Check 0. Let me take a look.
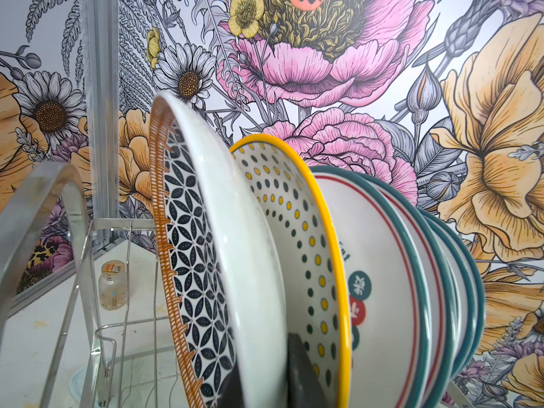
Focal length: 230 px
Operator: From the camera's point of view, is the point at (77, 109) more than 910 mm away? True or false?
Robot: false
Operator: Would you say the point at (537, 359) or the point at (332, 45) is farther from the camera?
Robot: the point at (537, 359)
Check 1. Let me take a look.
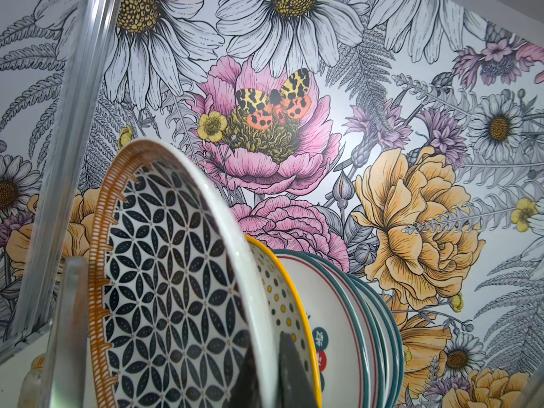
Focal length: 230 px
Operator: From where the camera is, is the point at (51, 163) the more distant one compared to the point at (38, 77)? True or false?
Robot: true
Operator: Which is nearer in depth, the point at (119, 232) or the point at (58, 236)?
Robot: the point at (119, 232)
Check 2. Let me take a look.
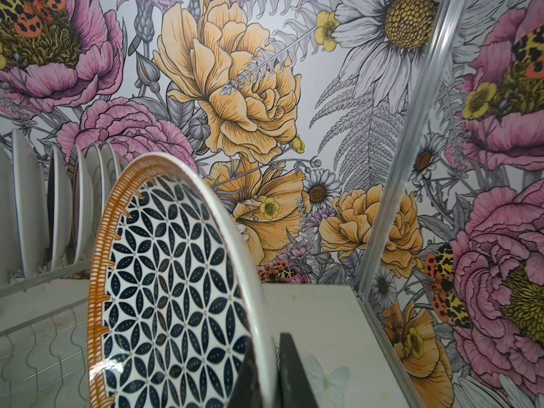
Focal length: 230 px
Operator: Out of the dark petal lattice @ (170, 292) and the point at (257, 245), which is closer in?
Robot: the dark petal lattice @ (170, 292)
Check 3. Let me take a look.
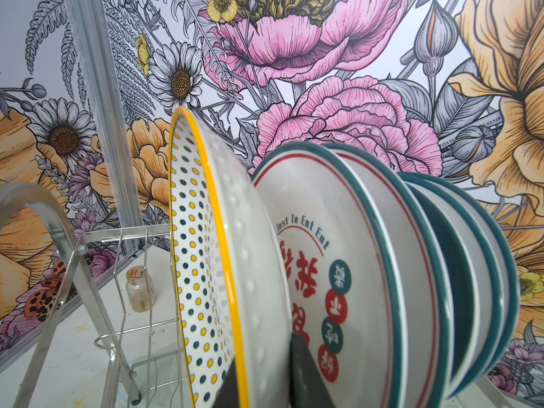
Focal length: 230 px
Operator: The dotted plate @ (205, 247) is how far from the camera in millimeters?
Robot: about 178 mm
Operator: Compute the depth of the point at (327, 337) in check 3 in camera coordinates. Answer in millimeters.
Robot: about 116 mm
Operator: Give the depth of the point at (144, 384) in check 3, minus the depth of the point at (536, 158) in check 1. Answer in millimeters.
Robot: -90 mm
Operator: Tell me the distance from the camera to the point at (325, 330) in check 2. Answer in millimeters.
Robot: about 642 mm
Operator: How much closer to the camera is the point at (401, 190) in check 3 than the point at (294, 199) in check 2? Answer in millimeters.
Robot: 558 mm
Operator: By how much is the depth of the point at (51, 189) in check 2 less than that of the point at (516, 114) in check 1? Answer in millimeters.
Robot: 171 mm
